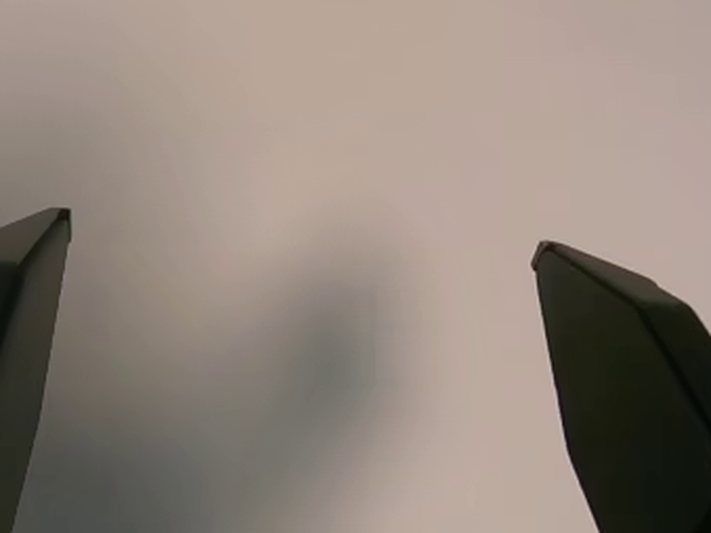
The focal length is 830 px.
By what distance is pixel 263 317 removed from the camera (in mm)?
203

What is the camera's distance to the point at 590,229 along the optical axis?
231 millimetres

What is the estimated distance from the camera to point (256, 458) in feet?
0.649

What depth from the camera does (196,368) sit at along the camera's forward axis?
197mm

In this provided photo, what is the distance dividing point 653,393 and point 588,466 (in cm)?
1.8

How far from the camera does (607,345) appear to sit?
0.359ft

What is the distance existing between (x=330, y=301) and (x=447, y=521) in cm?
6.0

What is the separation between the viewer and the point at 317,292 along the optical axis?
20.8cm

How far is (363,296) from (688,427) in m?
0.124

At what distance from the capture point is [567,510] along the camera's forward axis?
21.6 centimetres

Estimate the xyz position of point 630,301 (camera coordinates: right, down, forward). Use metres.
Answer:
(0.032, 0.004, 0.105)

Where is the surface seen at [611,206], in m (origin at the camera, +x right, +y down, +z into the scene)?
(0.068, -0.016, 0.234)

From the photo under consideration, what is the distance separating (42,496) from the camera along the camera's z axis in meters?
0.183

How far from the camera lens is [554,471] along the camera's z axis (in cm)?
21.7

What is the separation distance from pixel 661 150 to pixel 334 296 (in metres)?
0.102

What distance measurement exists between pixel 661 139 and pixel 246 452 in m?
0.142

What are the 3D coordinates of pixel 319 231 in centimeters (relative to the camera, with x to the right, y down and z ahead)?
(-0.9, -0.9, 20.9)
